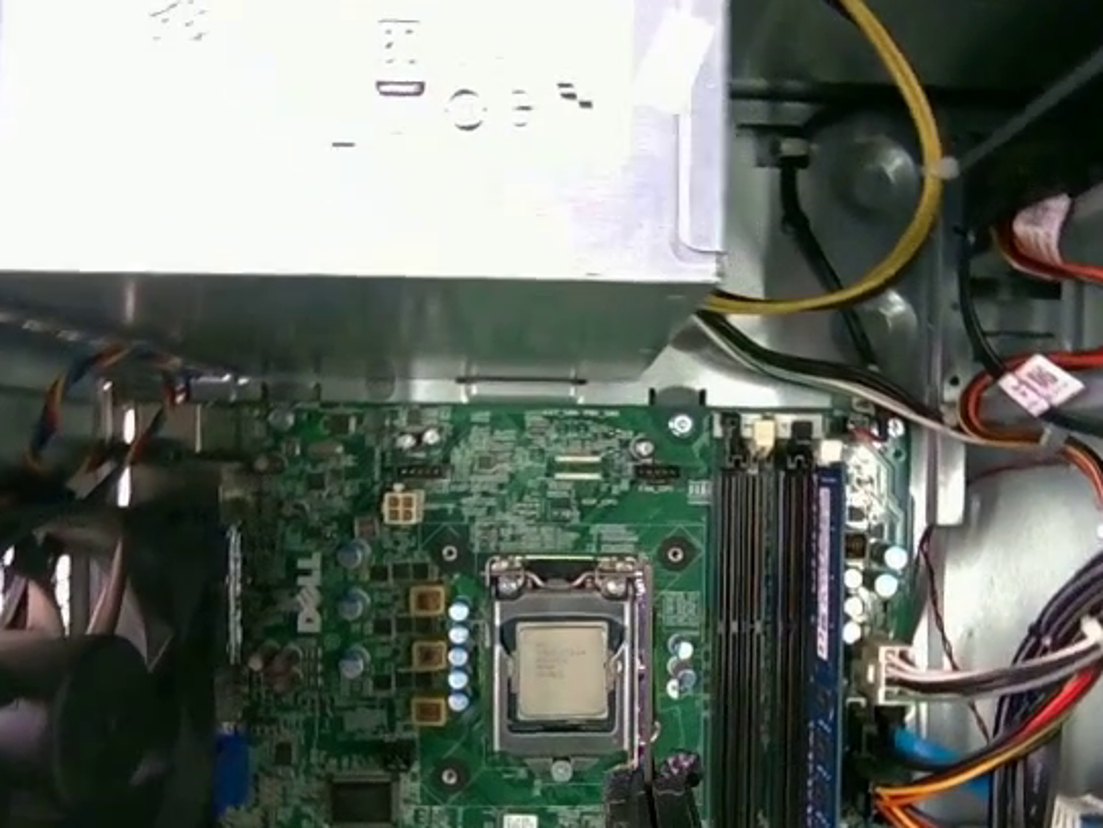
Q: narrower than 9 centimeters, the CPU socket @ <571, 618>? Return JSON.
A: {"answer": true}
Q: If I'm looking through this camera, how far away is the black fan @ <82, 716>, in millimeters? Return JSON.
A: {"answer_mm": 160}
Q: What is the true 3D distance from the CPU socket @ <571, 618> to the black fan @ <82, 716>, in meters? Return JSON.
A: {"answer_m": 0.14}
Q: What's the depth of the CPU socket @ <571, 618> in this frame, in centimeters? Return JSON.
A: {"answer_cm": 27}
